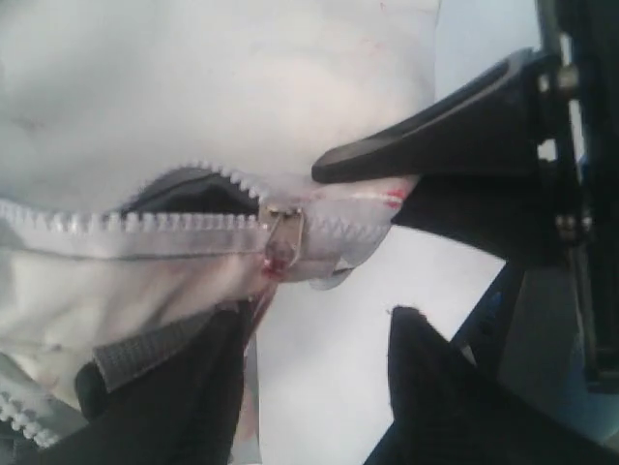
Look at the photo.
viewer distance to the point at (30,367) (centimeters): 10.8
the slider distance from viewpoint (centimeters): 12.9
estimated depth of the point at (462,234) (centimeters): 14.9
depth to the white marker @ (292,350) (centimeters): can't see any white marker
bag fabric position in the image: (194,87)
